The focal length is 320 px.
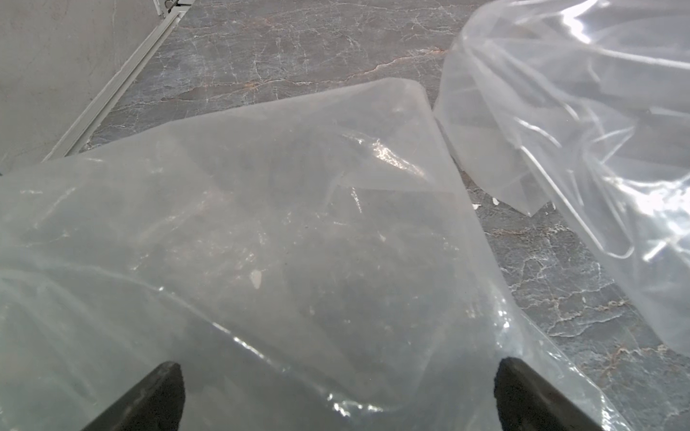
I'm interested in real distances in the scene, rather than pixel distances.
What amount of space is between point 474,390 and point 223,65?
284 millimetres

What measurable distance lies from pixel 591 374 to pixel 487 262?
0.197 feet

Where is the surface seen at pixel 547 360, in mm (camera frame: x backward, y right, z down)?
(-150, 91, 61)

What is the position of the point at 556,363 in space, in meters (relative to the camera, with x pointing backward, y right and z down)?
(-0.149, 0.094, 0.062)

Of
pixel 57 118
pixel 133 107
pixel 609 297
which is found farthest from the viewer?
pixel 57 118

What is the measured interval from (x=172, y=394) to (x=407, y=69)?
0.845ft

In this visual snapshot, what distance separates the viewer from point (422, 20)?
1.011 ft

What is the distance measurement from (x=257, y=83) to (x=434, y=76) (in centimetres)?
14.5

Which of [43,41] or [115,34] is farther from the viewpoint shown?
[115,34]

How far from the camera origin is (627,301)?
0.164 meters

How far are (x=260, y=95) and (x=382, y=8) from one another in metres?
0.168

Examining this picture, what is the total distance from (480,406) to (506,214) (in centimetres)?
9.7

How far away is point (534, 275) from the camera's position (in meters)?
0.171

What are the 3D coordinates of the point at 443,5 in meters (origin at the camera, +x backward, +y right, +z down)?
(-0.323, 0.100, -0.202)

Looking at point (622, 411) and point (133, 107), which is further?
point (133, 107)

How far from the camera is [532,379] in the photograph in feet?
0.278

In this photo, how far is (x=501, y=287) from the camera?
0.546 feet

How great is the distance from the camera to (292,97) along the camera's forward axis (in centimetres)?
24.8

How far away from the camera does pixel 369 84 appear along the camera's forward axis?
0.830 ft

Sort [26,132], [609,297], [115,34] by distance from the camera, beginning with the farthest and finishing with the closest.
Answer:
[115,34]
[26,132]
[609,297]

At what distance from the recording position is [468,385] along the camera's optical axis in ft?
0.475

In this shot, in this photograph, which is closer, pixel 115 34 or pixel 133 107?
pixel 133 107

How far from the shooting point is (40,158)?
0.280m
